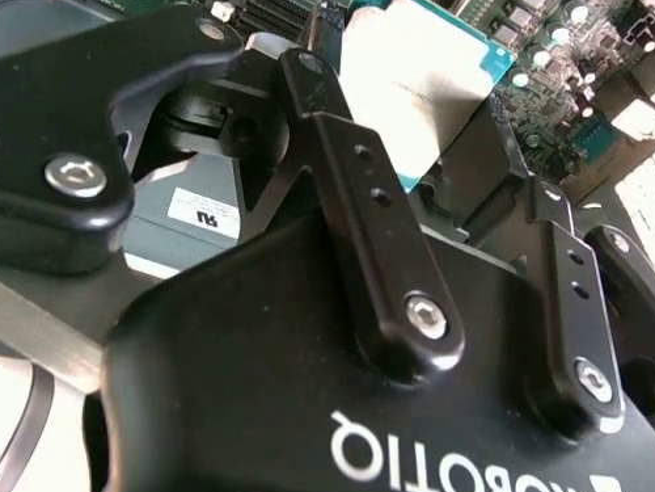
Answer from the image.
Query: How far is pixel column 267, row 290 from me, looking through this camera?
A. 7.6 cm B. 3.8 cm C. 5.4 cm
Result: A
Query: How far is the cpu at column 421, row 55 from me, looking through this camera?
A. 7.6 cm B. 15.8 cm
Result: B
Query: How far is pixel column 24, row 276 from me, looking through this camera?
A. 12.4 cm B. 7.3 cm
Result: B
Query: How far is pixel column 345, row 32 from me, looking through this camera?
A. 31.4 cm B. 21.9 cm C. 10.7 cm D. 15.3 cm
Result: D
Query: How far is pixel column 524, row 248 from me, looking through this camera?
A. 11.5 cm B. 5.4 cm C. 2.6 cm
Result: A
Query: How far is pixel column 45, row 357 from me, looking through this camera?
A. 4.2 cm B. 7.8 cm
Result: B
